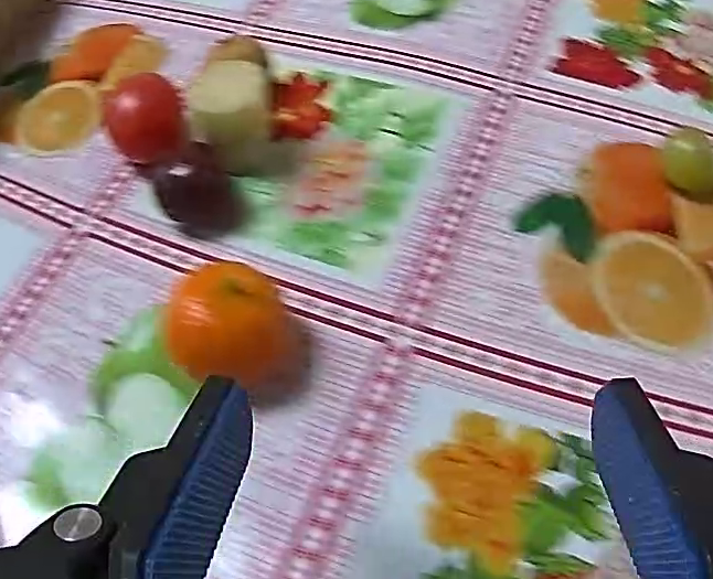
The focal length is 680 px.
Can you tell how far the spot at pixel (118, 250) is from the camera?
about 0.229 m
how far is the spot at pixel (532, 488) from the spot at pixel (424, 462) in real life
about 0.030 m
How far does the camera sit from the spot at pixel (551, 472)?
about 0.177 m
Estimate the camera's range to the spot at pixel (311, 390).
about 0.196 m
